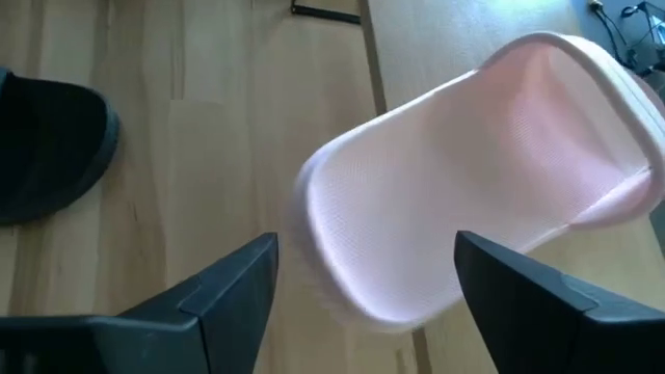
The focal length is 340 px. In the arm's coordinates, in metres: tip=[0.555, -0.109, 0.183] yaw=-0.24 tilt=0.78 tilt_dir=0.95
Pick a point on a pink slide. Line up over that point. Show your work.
Pink slide: at (515, 157)
Spot straight below the gripper: (273, 285)
Gap right in the image ≈ 0.096 m
Gap up in the image ≈ 0.057 m
Image right, in the arm's axes = (cos(yaw), sin(yaw)) = (cos(-0.24), sin(-0.24)) = (0.971, -0.238)
Image up, in the arm's axes = (-sin(yaw), cos(yaw)) = (0.238, 0.971)
Move = gap right × image right + gap up × image up = 0.096 × (0.971, -0.238) + 0.057 × (0.238, 0.971) = (0.107, 0.032) m
Goal = tip + move = (0.555, -0.109) + (0.107, 0.032) = (0.662, -0.077) m
Distance to move = √(0.107² + 0.032²) = 0.112 m
Lined up before moving (within 0.02 m)? 0.112 ≥ 0.02, so no
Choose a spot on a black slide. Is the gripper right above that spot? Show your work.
Black slide: at (58, 118)
Spot straight below the gripper: (273, 285)
Gap right in the image ≈ -0.161 m
Gap up in the image ≈ 0.103 m
Image right, in the arm's axes = (cos(yaw), sin(yaw)) = (cos(-0.24), sin(-0.24)) = (0.971, -0.238)
Image up, in the arm's axes = (-sin(yaw), cos(yaw)) = (0.238, 0.971)
Move = gap right × image right + gap up × image up = -0.161 × (0.971, -0.238) + 0.103 × (0.238, 0.971) = (-0.132, 0.138) m
Goal = tip + move = (0.555, -0.109) + (-0.132, 0.138) = (0.423, 0.029) m
Distance to move = √((-0.132)² + 0.138²) = 0.191 m
Lined up (within 0.02 m)? 0.191 ≥ 0.02, so no
